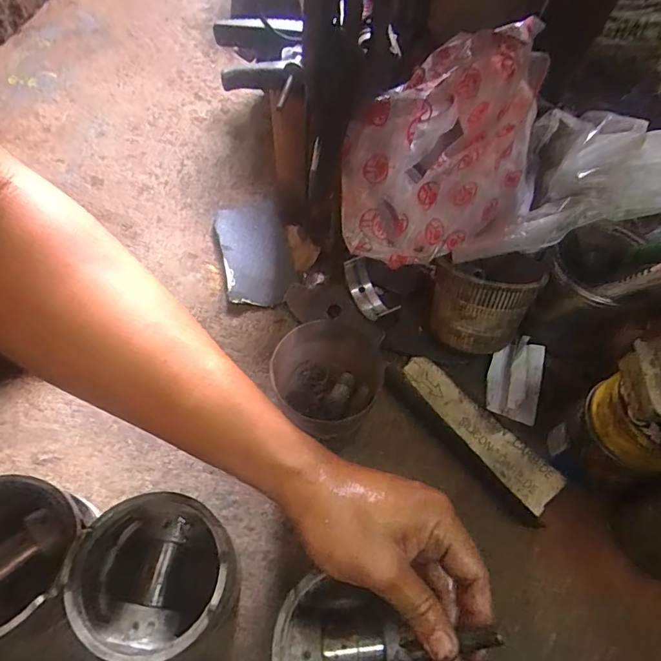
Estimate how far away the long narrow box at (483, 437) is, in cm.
41.8
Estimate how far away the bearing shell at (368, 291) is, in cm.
46.2
